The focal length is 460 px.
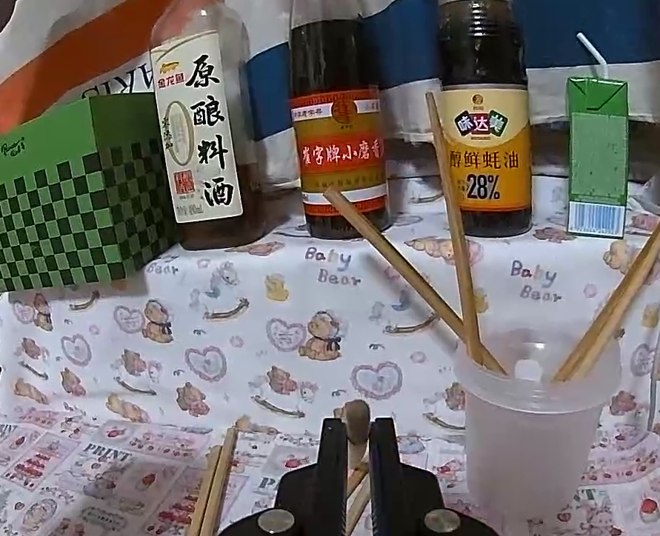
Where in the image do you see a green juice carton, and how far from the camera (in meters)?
[598, 148], 0.247 meters

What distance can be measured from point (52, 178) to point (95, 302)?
109 millimetres

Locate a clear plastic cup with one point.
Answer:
[535,430]

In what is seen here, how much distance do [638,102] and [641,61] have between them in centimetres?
3.3

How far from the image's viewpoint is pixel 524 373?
0.914 ft

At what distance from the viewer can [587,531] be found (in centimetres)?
19.9

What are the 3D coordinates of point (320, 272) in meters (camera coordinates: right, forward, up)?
(-0.006, 0.296, -0.003)

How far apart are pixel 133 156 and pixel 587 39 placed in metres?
0.347

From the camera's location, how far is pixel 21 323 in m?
0.362

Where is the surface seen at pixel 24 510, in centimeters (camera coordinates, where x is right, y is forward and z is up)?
(-24.2, 25.6, -17.8)

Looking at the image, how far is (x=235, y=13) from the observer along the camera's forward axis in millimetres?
303

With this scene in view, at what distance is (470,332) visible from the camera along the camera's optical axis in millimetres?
232

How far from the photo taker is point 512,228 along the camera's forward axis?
280 mm

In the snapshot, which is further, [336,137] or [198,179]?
[198,179]

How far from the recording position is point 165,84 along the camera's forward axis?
0.302 m

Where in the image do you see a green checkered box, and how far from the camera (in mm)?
(68, 192), 284 mm

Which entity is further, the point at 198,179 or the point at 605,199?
the point at 198,179

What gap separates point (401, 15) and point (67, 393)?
0.435 m

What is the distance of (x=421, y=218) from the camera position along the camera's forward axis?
1.146ft

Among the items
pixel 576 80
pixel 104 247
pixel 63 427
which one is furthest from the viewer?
pixel 63 427
